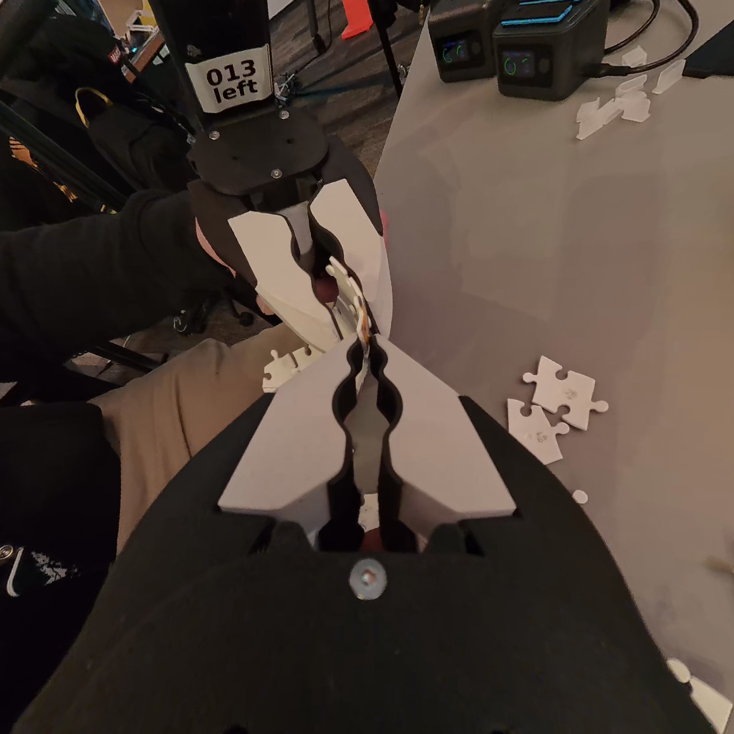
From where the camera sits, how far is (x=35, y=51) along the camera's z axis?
0.81 m

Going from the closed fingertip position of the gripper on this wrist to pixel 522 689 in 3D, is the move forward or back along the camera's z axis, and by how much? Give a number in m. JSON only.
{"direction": "back", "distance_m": 0.113}

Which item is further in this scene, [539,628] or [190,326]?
[190,326]

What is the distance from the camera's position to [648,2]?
0.26m

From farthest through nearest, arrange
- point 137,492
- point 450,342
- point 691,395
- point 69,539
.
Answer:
point 137,492, point 69,539, point 450,342, point 691,395

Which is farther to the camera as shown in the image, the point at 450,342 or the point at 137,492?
the point at 137,492

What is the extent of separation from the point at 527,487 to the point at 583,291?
6.28 inches

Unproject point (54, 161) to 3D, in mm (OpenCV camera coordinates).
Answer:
(-396, -261, 390)

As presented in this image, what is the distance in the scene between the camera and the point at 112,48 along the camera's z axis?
3.010 feet

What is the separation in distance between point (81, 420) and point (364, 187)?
1.245ft

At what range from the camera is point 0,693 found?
7.69 inches

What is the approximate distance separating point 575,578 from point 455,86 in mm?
457

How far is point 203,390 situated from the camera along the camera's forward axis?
361 millimetres

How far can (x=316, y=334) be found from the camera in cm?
14.8

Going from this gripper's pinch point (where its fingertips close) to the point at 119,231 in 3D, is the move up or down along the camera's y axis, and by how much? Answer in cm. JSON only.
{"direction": "up", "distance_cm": 10.2}

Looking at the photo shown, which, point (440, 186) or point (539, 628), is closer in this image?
point (539, 628)

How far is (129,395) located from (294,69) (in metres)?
3.72

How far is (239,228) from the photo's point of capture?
0.513 feet

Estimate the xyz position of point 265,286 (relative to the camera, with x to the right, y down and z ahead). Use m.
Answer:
(-0.049, -0.038, 0.148)

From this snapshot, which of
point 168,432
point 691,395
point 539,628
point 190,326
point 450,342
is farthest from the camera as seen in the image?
point 190,326

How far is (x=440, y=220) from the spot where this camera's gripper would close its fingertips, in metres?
0.16

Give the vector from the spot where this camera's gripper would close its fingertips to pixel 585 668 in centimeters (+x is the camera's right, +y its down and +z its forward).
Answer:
(2.9, 5.5, -11.1)

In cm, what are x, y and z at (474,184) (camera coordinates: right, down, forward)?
(9.4, -15.9, 26.8)

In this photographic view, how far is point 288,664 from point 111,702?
21 mm

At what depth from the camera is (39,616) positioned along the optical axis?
0.719ft

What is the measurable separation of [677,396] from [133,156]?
1343 millimetres

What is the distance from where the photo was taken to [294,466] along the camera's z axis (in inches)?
2.86
